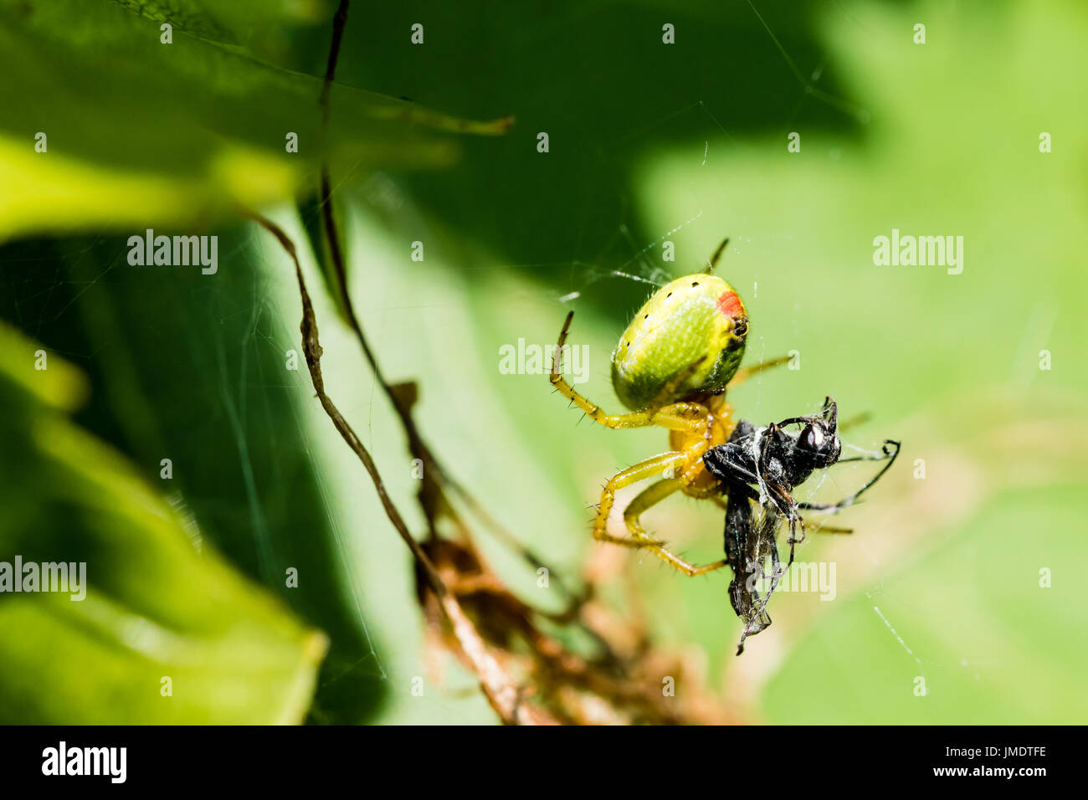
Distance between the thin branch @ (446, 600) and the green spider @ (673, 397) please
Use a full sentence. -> Between the thin branch @ (446, 600) and the green spider @ (673, 397), the distance is 0.010 metres.
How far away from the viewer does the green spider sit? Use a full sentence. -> The range from the camera to the green spider is 0.041 metres.
